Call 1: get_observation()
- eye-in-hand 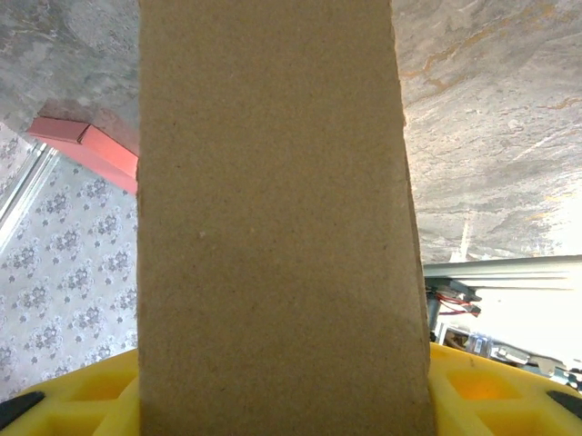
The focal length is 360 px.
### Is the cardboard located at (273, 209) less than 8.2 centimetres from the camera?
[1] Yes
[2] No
1

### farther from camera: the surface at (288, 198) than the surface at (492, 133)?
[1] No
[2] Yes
1

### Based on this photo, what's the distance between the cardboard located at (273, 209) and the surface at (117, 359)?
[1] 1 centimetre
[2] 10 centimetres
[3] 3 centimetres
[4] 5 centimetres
4

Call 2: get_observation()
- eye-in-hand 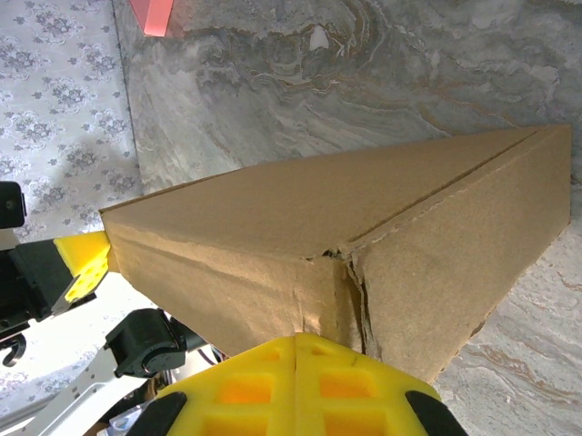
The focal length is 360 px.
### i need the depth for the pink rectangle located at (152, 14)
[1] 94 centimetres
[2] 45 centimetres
2

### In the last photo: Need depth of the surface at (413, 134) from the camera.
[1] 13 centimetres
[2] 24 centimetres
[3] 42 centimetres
2

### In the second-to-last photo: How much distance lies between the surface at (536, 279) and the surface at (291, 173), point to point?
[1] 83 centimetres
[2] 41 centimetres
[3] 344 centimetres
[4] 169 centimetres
2

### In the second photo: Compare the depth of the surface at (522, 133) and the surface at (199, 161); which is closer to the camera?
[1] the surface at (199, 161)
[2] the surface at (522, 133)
2

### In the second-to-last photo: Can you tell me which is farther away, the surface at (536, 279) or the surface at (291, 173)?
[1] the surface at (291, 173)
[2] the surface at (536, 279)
2

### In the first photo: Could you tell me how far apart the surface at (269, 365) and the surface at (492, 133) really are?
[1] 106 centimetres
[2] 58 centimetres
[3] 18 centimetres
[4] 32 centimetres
3

